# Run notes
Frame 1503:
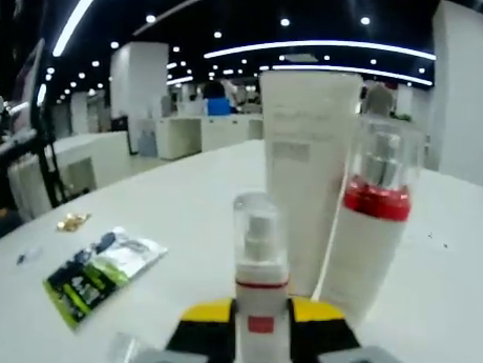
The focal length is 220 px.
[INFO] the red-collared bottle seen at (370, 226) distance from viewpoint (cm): 9
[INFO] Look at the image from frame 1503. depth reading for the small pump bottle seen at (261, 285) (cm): 9
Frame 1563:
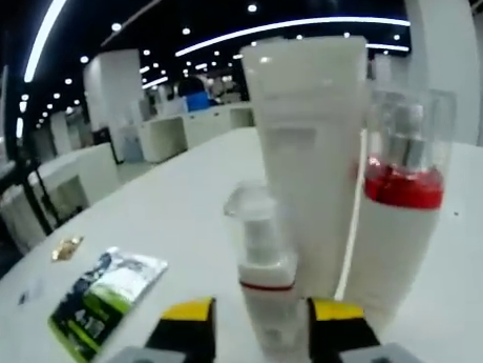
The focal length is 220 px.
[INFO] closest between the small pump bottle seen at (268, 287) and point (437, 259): small pump bottle seen at (268, 287)
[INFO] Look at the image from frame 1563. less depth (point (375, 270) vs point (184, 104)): point (375, 270)
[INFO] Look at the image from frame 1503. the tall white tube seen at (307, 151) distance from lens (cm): 12
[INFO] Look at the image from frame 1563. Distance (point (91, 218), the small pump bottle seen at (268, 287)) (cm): 45
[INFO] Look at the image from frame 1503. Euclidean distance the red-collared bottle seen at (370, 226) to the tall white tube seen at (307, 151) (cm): 5
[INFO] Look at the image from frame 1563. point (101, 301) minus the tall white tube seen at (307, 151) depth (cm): 8
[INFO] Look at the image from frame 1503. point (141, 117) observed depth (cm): 424
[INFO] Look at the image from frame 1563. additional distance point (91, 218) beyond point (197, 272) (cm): 17
